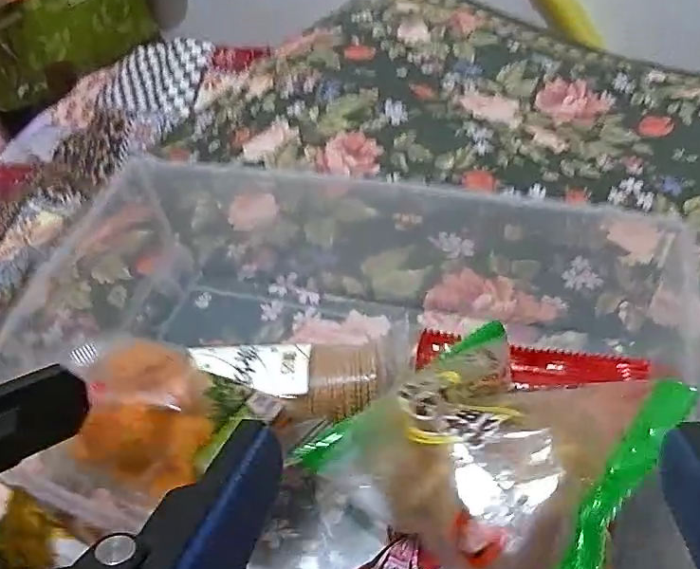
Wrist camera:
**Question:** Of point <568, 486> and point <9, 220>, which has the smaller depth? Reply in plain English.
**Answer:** Point <568, 486> is closest.

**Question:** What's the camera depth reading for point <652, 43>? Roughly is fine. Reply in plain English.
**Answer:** Roughly 0.98 metres from the viewpoint.

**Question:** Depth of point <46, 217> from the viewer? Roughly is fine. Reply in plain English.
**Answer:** It's 0.68 metres away.

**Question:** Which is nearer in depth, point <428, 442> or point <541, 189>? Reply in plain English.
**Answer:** Point <428, 442> is nearer.

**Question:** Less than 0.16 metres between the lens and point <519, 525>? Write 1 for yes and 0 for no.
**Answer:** 1

